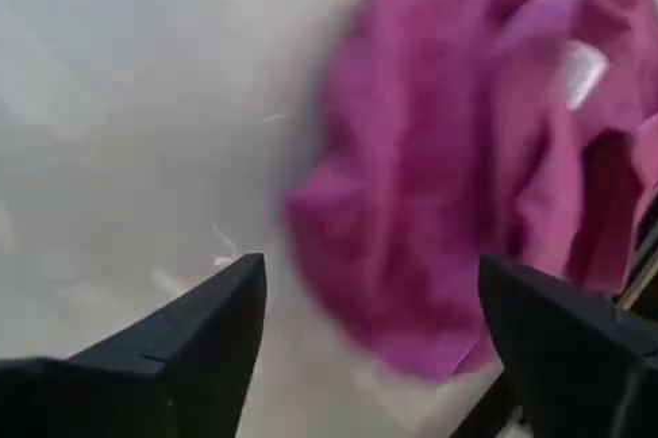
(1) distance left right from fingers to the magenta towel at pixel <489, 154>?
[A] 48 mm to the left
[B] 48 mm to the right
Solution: B
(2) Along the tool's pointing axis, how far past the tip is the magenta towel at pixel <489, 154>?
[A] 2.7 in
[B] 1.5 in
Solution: A
